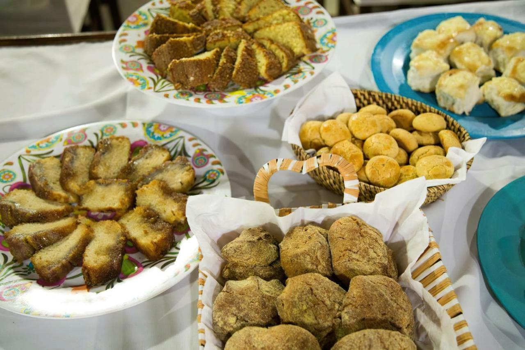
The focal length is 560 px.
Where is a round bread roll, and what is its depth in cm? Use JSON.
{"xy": [377, 306], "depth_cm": 57.1}
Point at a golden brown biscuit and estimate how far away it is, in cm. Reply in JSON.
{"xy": [434, 167], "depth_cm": 72.2}
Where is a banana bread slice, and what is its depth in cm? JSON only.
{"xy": [37, 236], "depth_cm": 72.6}
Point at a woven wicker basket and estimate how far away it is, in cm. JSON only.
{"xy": [387, 104], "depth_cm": 83.6}
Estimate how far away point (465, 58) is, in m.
0.910
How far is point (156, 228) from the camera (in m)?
0.738
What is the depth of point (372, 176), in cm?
72.6
